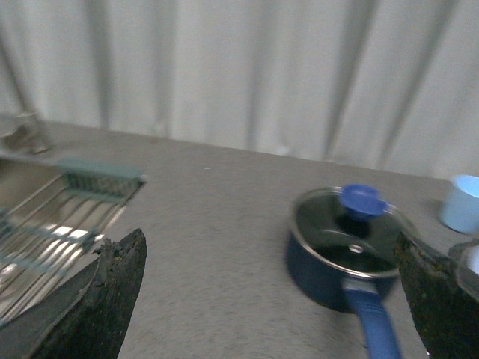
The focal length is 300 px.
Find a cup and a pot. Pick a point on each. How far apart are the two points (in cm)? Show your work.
Cup: at (459, 211), depth ≈ 51.9 cm
Pot: at (346, 231), depth ≈ 39.8 cm
Offset across the image ≈ 24.4 cm
Depth offset = 51.9 - 39.8 = 12.1 cm
Total distance = sqrt(offset across the image^2 + depth offset^2) = sqrt(24.4^2 + 12.1^2) = 27.2 cm
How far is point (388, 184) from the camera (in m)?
0.66
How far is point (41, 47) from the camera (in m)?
0.70
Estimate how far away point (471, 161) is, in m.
0.65
